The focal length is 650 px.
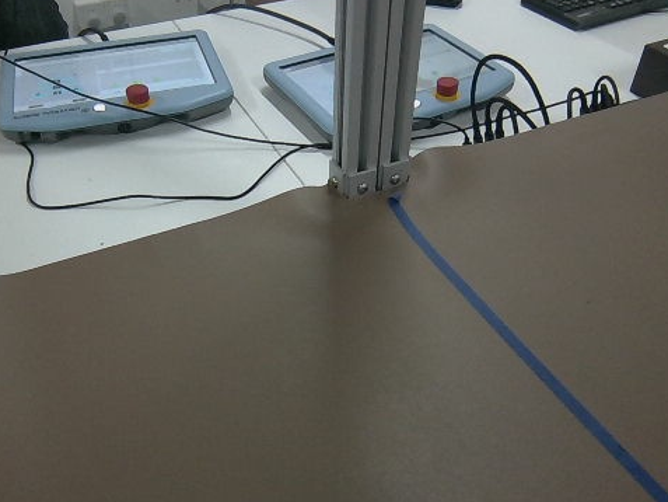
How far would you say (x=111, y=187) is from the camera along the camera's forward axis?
2.517 feet

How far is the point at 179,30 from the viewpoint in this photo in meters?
1.090

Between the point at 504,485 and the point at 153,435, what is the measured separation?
20.9cm

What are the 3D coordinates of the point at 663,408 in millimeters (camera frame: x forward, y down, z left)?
(406, 99, -207)

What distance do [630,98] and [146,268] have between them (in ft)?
2.474

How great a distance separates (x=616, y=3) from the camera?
3.809 feet

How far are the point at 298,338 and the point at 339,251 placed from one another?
0.096 metres

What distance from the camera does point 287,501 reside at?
1.168ft

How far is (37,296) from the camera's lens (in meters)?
0.476

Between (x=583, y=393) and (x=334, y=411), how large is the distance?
0.528ft

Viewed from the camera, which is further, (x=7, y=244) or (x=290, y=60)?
(x=290, y=60)

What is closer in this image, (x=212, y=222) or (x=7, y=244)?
(x=212, y=222)

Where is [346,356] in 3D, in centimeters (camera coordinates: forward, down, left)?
(43.6, 7.1, -0.9)

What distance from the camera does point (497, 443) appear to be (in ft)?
1.266

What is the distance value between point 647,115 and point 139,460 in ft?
1.982

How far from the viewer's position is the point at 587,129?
2.185 feet

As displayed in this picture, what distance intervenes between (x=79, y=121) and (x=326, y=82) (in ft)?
1.079

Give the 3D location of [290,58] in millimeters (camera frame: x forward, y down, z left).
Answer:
(956, -279, 63)

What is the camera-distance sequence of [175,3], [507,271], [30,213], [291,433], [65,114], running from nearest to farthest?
1. [291,433]
2. [507,271]
3. [30,213]
4. [65,114]
5. [175,3]

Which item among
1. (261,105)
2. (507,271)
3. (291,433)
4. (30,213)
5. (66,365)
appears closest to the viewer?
(291,433)

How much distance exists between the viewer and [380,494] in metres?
0.360

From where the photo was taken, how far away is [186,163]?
80.5cm

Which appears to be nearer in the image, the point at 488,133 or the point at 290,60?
the point at 488,133
